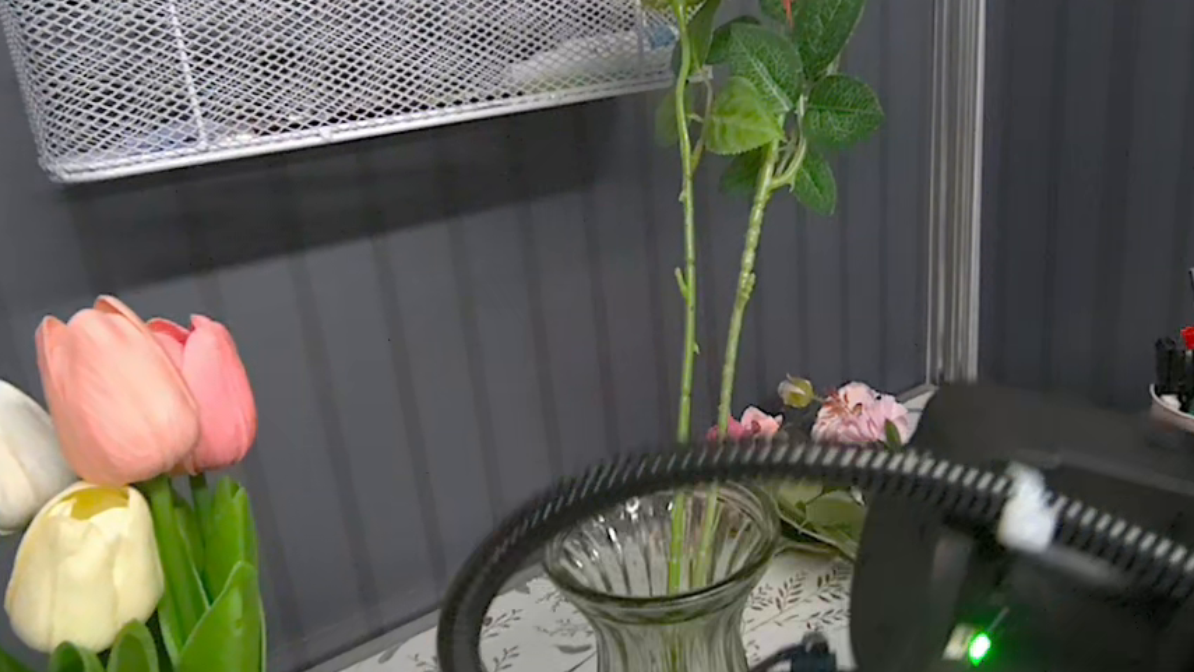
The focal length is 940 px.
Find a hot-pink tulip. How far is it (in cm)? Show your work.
Location: (200, 348)
Edge pixels: (191, 322), (226, 467)
Apparent size = √((226 - 191)² + (467 - 322)²) = 149 px
Real size ≈ 4.1 cm
Distance = focal length × real size / apparent size = 940 × 4.1 / 149 = 25.9 cm
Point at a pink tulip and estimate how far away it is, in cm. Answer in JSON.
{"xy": [116, 396], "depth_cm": 23.7}
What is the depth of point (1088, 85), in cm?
83.6
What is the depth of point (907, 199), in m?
0.943
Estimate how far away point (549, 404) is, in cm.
75.8
